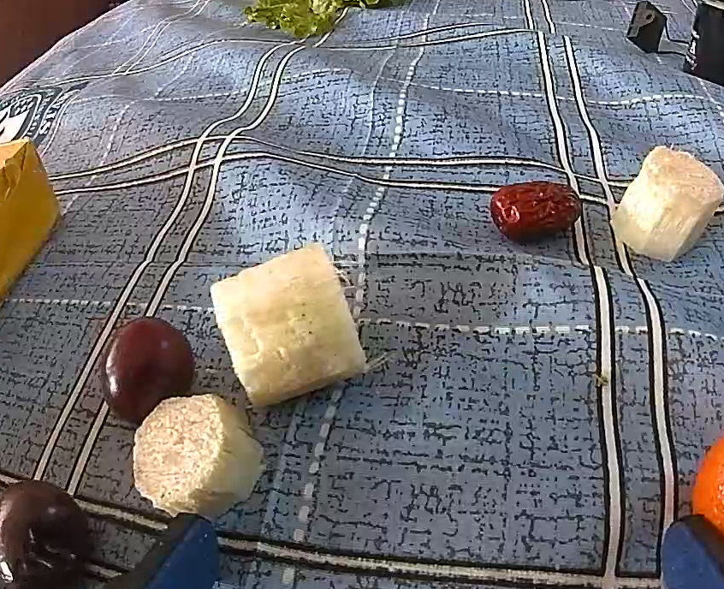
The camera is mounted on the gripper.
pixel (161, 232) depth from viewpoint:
7.6 in.
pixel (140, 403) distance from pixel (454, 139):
6.0 in.
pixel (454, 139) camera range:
8.1 in.
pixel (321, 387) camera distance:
5.4 in.
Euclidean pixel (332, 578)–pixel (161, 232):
5.7 in.
